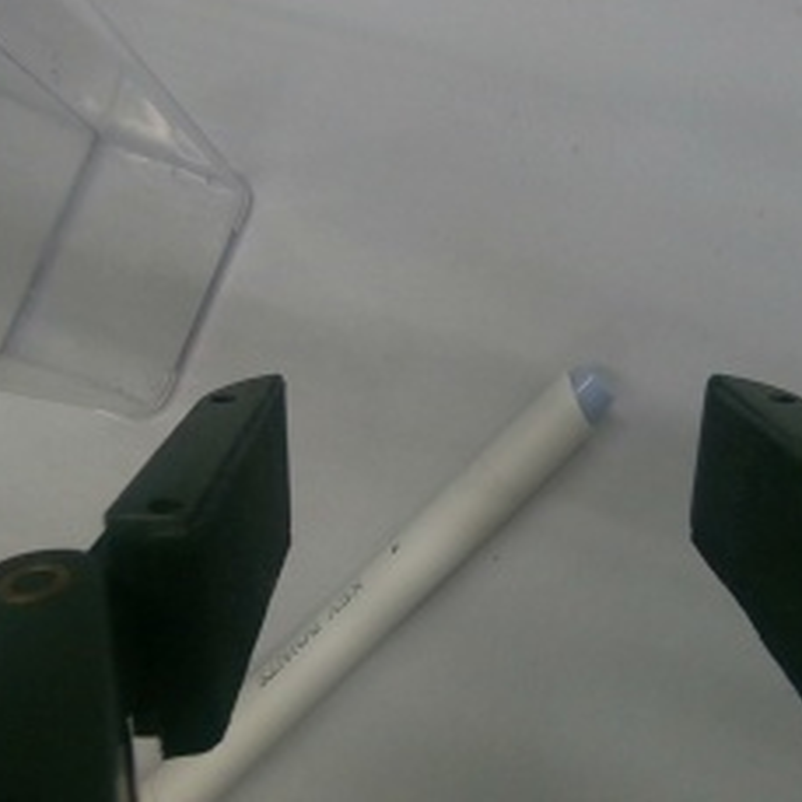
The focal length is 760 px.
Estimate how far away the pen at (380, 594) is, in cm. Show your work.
Real size: about 1.2 cm
Opposite edges: (360, 574), (404, 619)
Apparent size = sqrt((404 - 360)^2 + (619 - 574)^2) = 63 px
Distance from the camera = focal length * real size / apparent size = 760 * 1.2 / 63 = 14.5 cm
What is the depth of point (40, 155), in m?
0.18
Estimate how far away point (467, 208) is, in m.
0.17
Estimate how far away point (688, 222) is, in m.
0.16
